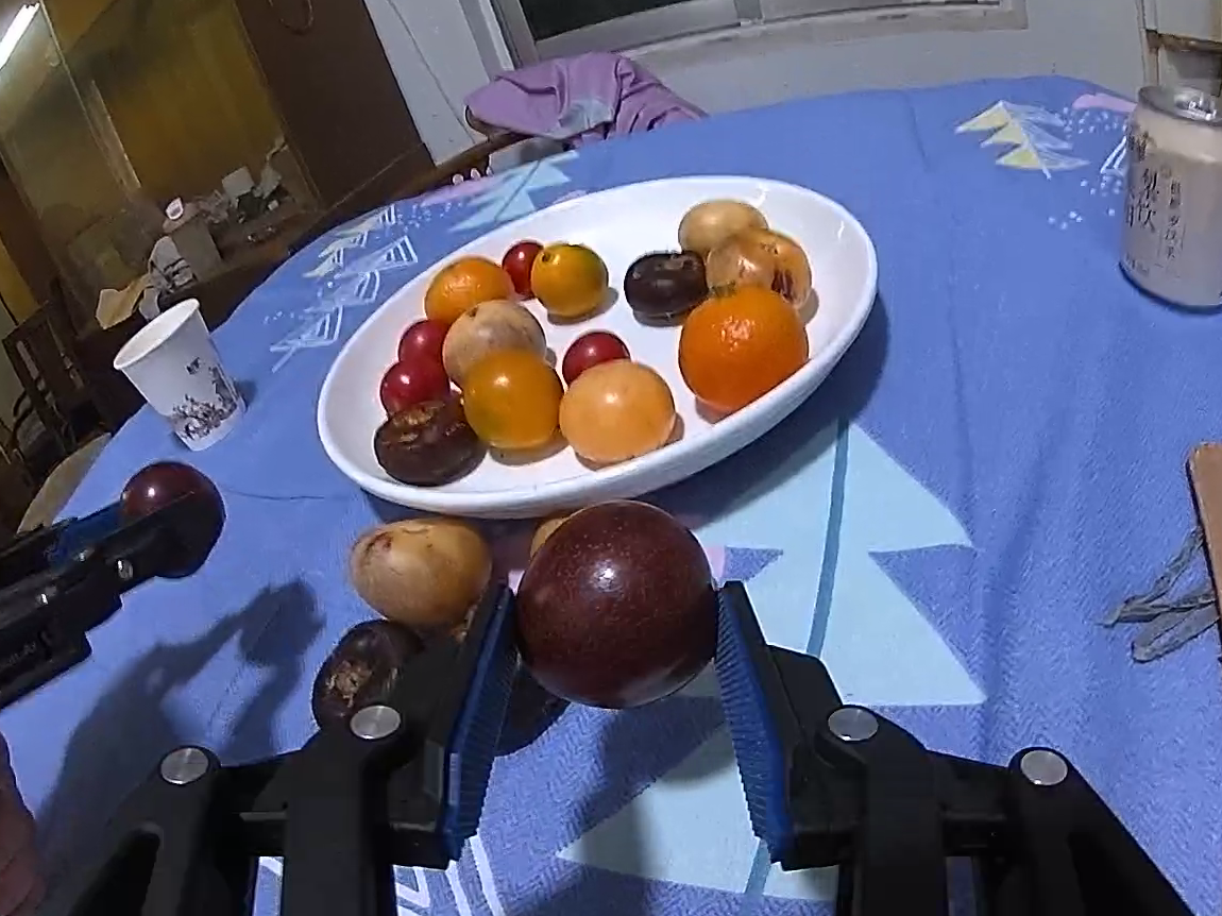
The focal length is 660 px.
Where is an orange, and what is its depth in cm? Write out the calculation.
Pixel: (746, 340)
Edge pixels: (685, 383), (792, 306)
Apparent size = sqrt((792 - 685)**2 + (383 - 306)**2) = 132 px
Real size ~ 4.4 cm
Distance from the camera = focal length * real size / apparent size = 660 * 4.4 / 132 = 22.0 cm
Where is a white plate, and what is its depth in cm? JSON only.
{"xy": [627, 220], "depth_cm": 36.6}
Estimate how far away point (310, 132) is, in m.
1.089
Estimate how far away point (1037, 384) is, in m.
0.207
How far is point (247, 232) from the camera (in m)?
1.253
